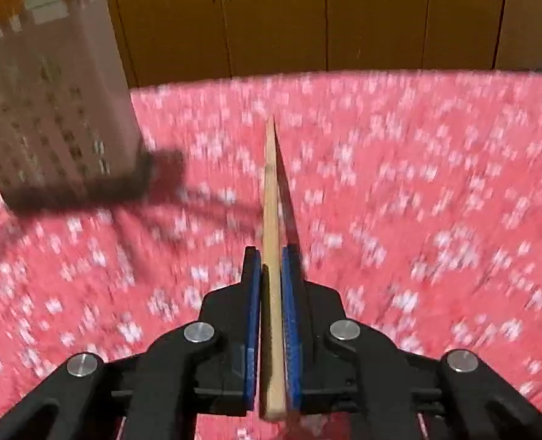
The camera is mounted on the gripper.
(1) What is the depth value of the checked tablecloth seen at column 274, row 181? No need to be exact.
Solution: checked tablecloth not visible
